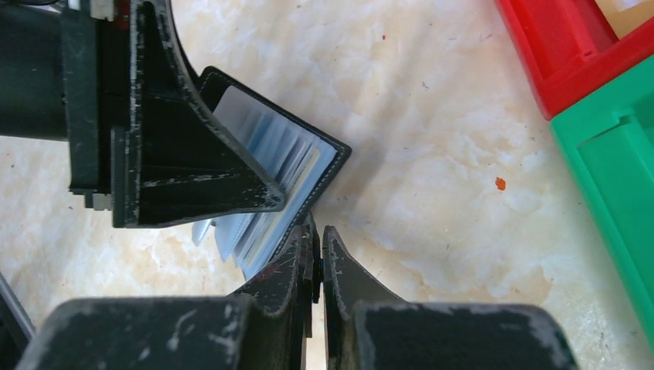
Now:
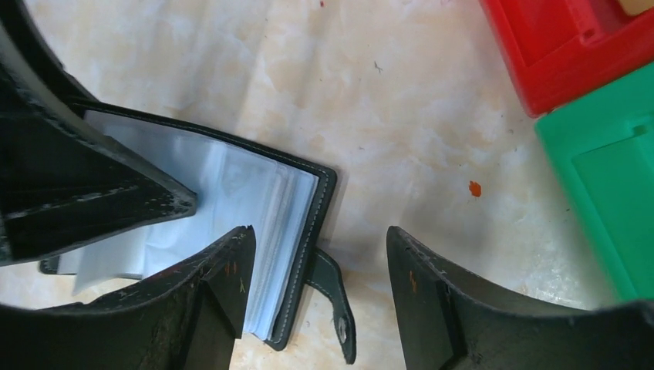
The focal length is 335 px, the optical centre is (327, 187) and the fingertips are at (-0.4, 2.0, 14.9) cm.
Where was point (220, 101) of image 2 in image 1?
[291, 107]
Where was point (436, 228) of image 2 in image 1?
[466, 215]
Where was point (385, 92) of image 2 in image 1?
[430, 105]
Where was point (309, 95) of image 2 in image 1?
[366, 105]
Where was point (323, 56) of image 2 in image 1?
[381, 76]
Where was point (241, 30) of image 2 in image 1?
[315, 54]
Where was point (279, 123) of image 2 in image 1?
[339, 126]
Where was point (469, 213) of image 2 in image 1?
[494, 203]
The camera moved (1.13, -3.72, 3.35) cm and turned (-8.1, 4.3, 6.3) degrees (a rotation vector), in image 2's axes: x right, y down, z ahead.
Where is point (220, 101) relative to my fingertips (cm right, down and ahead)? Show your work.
Same point in image 1: (291, 107)
Lens distortion: small
Corrected for the turn = (291, 107) rotated by (8.1, -4.3, -6.3) degrees = (251, 60)
Shift in y = 60 − 101 = -41 px
Pixels from centre = 60 − 187 = -127 px
Depth = (focal length × move down − pixels from centre × move ahead) / shift = (335 × (-3.72) − (-127) × 3.35) / (-41) = (-1246.2 − (-425.45)) / (-41) = -820.75 / (-41) = 20.0 cm
Right of the camera = (x − centre x) × depth / focal length = (220 − 327) × 20.0 / 335 = -6.4 cm
Down from the camera = (y − centre y) × depth / focal length = (101 − 187) × 20.0 / 335 = -5.1 cm
Offset = (right, down, depth) − fingertips = (-6.4, -5.1, 20.0) − (-0.4, 2.0, 14.9) = (-6.0, -7.1, 5.1) cm
If I closed now, would that point be between the fingertips? no
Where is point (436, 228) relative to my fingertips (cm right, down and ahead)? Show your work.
Same point in image 1: (466, 215)
Lens distortion: small
Corrected for the turn = (466, 215) rotated by (8.1, -4.3, -6.3) degrees = (437, 154)
Shift in y = 154 − 228 = -74 px
Pixels from centre = 154 − 187 = -33 px
Depth = (focal length × move down − pixels from centre × move ahead) / shift = (335 × (-3.72) − (-33) × 3.35) / (-74) = (-1246.2 − (-110.55)) / (-74) = -1135.65 / (-74) = 15.3 cm
Right of the camera = (x − centre x) × depth / focal length = (436 − 327) × 15.3 / 335 = 5.0 cm
Down from the camera = (y − centre y) × depth / focal length = (228 − 187) × 15.3 / 335 = 1.9 cm
Offset = (right, down, depth) − fingertips = (5.0, 1.9, 15.3) − (-0.4, 2.0, 14.9) = (5.4, -0.1, 0.4) cm
If I closed now, would that point be between the fingertips? no
